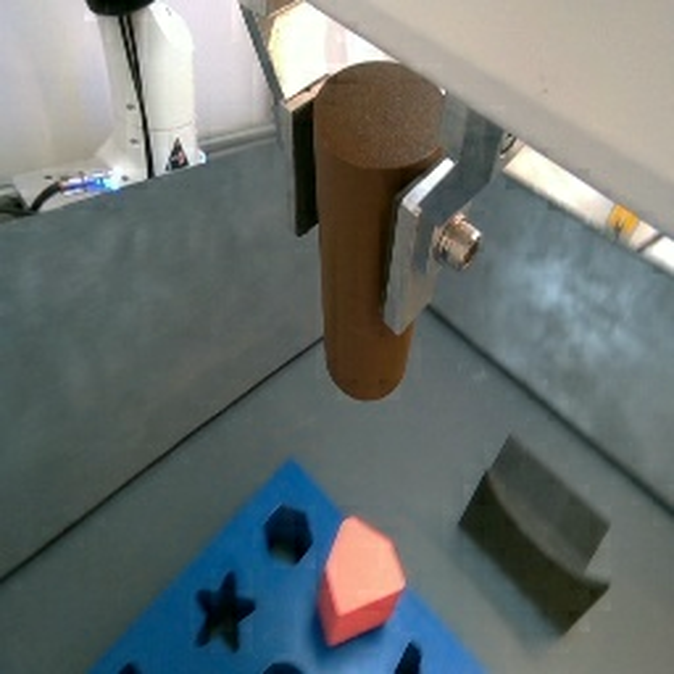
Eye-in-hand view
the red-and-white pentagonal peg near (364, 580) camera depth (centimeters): 28.9
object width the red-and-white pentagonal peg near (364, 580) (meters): 0.051
